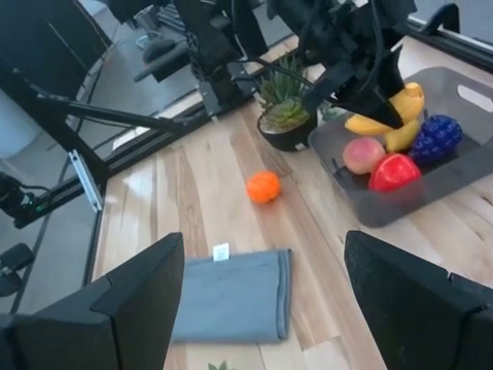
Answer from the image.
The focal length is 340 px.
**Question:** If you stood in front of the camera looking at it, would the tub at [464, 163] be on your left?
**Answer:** yes

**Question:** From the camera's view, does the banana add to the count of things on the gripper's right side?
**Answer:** yes

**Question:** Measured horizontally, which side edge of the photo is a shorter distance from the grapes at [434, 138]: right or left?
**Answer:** right

